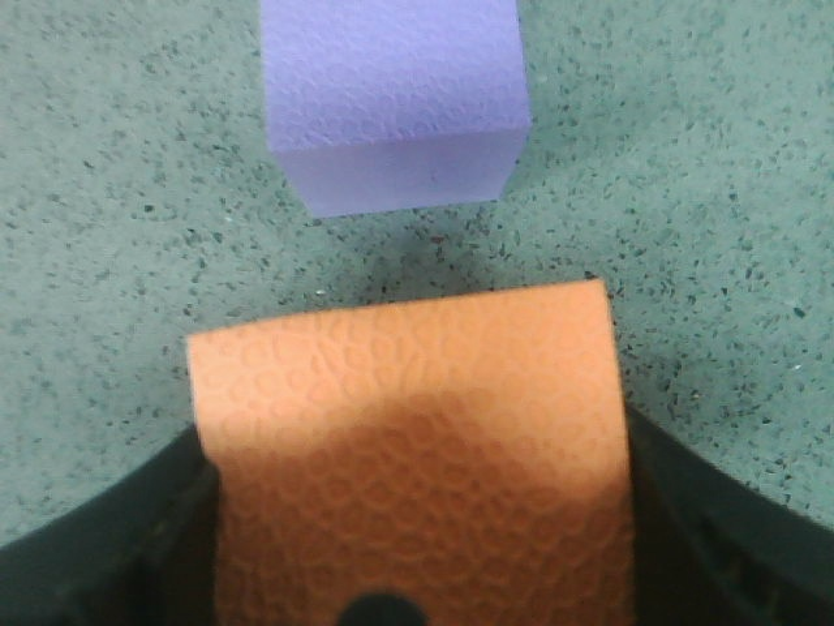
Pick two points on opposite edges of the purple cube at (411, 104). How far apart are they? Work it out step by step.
Real size ≈ 5.9 cm
Edges: (268, 109), (528, 101)
Size in the image = √((528 - 268)² + (109 - 101)²) = 260 px
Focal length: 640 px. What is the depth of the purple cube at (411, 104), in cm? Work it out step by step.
Depth = focal length × real size / size in the image = 640 × 5.9 / 260 = 14.5 cm
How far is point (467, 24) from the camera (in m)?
0.15
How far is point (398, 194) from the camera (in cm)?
18.5
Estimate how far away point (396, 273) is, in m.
0.20
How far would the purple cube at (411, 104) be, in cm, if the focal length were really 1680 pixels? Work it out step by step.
Depth = focal length × real size / size in the image = 1680 × 5.9 / 260 = 38.1 cm
